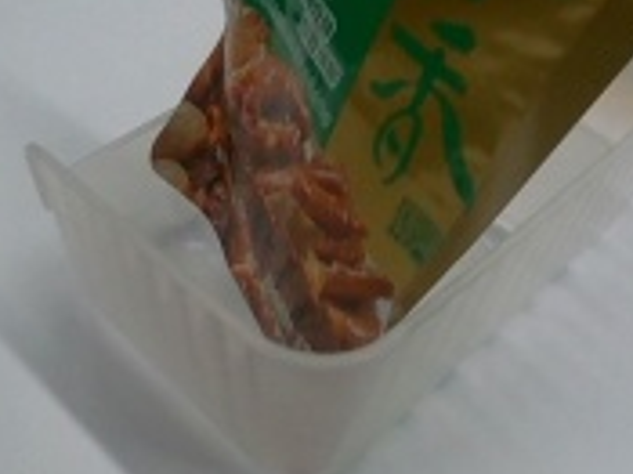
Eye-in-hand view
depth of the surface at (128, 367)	284 millimeters.
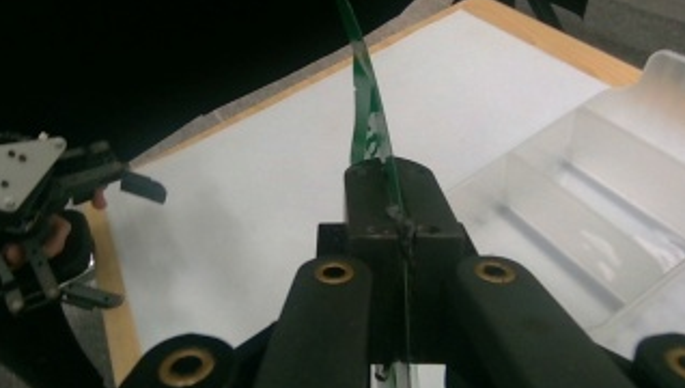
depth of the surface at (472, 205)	379 millimeters.
